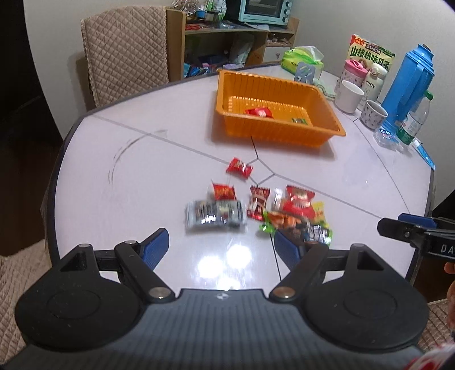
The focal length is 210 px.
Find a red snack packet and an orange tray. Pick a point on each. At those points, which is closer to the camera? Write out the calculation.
Red snack packet: at (237, 166), depth ≈ 36.4 cm
Orange tray: at (241, 91), depth ≈ 52.6 cm
Comparison: 36.4 < 52.6
Closer to the camera: red snack packet
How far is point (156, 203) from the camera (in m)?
0.322
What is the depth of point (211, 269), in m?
0.268
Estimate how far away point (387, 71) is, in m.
0.566
